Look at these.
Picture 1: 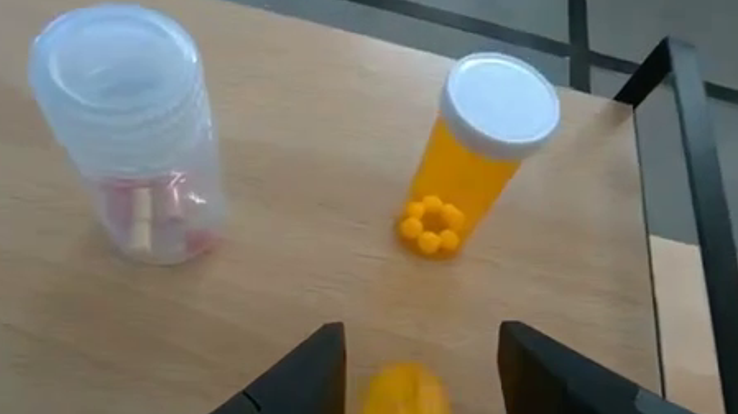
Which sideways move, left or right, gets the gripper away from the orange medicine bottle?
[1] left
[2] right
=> [1] left
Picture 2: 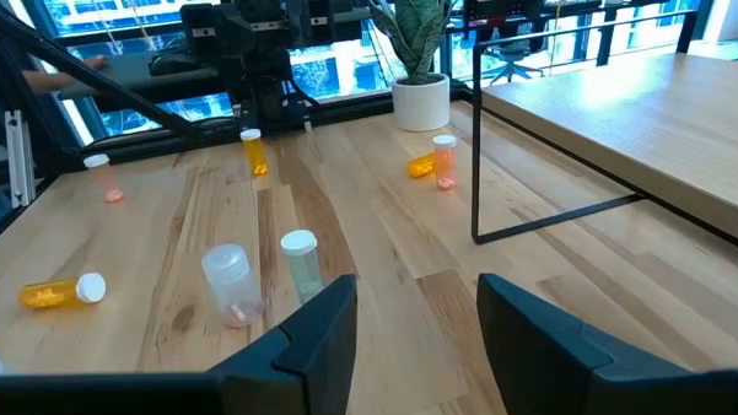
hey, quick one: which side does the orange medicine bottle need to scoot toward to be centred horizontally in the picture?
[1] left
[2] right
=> [2] right
